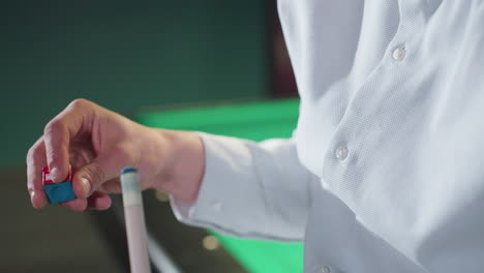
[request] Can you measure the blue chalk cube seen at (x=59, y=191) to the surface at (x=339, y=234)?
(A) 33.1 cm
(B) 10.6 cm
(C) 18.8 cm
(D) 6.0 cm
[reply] A
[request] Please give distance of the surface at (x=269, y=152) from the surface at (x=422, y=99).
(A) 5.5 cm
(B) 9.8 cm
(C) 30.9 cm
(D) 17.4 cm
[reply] C
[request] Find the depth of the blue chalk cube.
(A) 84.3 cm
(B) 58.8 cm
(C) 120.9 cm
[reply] A
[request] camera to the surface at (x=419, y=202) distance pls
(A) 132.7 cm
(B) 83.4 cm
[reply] B
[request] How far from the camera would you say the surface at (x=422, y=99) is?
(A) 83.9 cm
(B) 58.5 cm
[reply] A
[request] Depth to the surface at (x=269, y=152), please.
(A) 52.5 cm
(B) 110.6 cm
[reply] B
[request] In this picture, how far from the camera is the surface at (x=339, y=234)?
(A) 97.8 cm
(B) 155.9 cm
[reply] A
